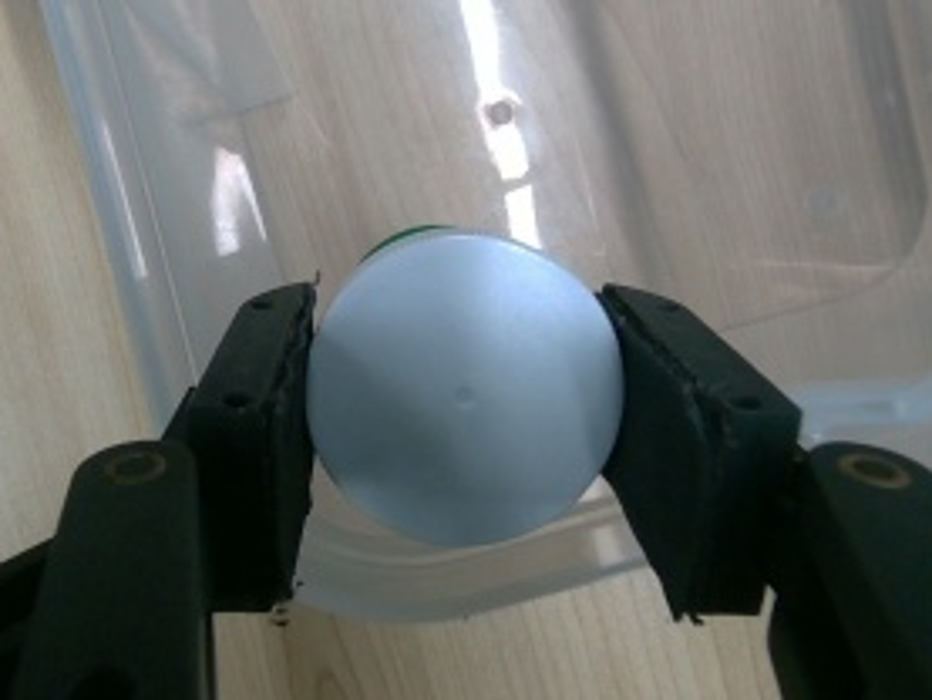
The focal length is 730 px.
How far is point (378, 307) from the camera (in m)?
0.09
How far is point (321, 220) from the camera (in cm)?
19.8
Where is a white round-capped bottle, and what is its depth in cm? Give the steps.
Position in the image: (455, 405)
Endpoints: (329, 305), (597, 472)
Apparent size = sqrt((597 - 329)^2 + (472 - 305)^2) = 316 px
Actual size ≈ 3.9 cm
Distance from the camera = focal length * actual size / apparent size = 730 * 3.9 / 316 = 9.0 cm
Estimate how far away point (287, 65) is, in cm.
19.6
